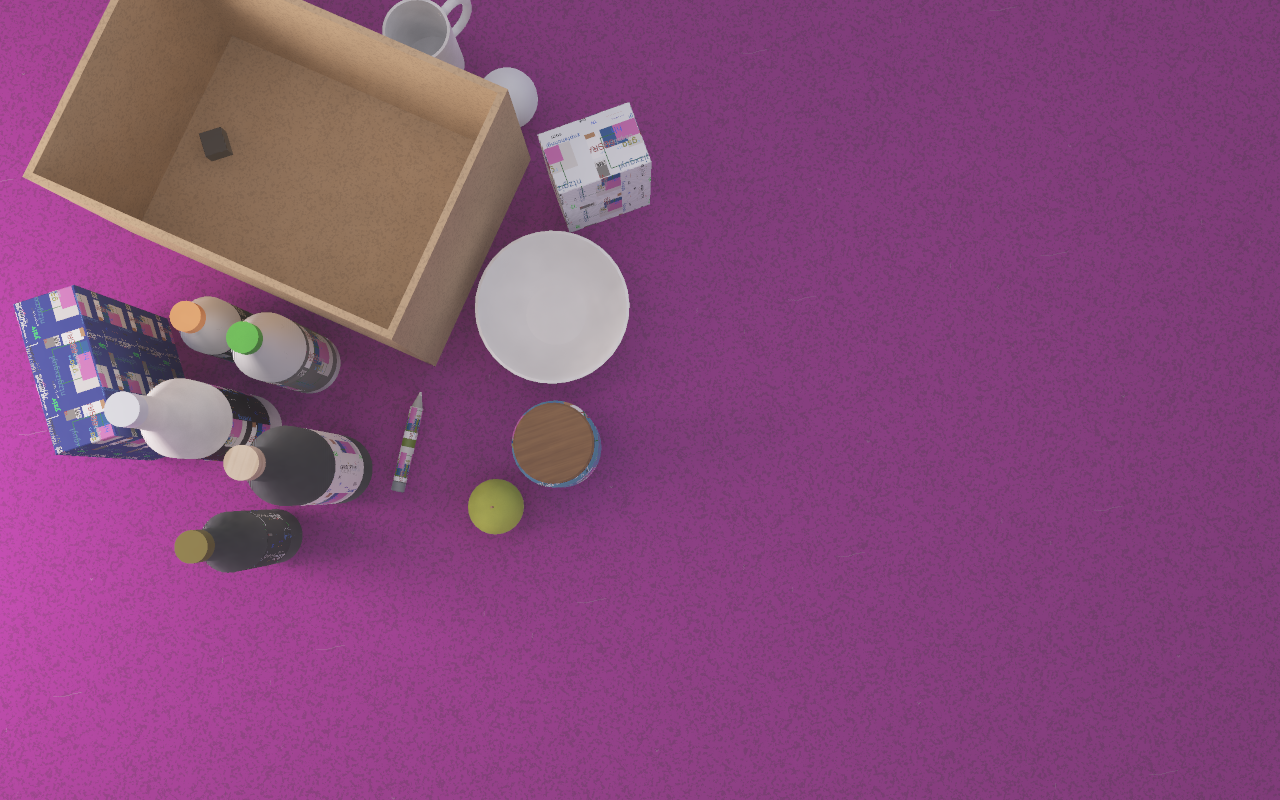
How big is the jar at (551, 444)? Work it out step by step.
Physical size ≈ 8.9 cm
Edge pixels: (512, 444), (600, 444)
Size in pixels = 600 - 512 = 88 px
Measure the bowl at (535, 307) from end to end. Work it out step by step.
Physical size ≈ 16.6 cm
Edge pixels: (475, 307), (628, 307)
Size in pixels = 628 - 475 = 153 px
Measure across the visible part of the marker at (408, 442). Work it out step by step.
Physical size ≈ 11.2 cm
Edge pixels: (397, 491), (420, 392)
Size in pixels = √((420 - 397)² + (491 - 392)²) = 102 px
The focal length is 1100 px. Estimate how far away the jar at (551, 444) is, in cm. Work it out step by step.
Depth = focal length · physical size / size in pixels = 1100 · 8.9 / 88 = 111.2 cm
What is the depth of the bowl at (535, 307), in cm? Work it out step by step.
Depth = focal length · physical size / size in pixels = 1100 · 16.6 / 153 = 119.3 cm
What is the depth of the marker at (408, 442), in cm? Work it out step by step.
Depth = focal length · physical size / size in pixels = 1100 · 11.2 / 102 = 120.8 cm
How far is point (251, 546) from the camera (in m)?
1.070
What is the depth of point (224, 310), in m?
1.104
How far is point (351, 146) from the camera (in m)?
1.251
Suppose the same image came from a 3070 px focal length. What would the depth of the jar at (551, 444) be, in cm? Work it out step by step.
Depth = focal length · physical size / size in pixels = 3070 · 8.9 / 88 = 310.5 cm
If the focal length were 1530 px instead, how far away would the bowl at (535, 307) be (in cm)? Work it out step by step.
Depth = focal length · physical size / size in pixels = 1530 · 16.6 / 153 = 166.0 cm
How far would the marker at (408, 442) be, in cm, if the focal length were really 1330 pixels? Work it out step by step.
Depth = focal length · physical size / size in pixels = 1330 · 11.2 / 102 = 146.0 cm
